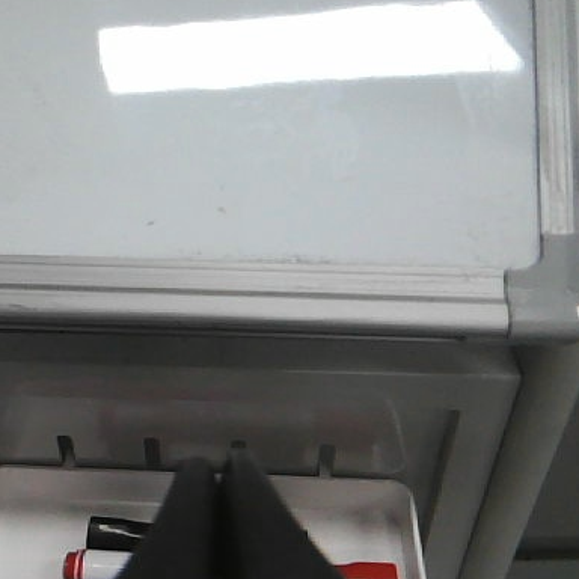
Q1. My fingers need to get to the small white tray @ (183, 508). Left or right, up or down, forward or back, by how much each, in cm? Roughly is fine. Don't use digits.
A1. Left: one centimetre, then up: one centimetre, then back: two centimetres.

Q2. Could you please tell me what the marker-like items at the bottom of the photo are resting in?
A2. They are in a white tray below the framed board.

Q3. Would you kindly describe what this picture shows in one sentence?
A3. A blurry dark gripper reaches toward a pale tray holding red and black marker-like items, below a glossy whiteboard with a grey frame that reflects a bright light.

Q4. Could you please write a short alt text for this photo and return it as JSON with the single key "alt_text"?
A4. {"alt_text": "A dark gripper over a white tray of markers beneath a whiteboard"}

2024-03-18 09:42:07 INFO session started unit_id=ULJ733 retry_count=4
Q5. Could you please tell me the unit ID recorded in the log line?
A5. ULJ733

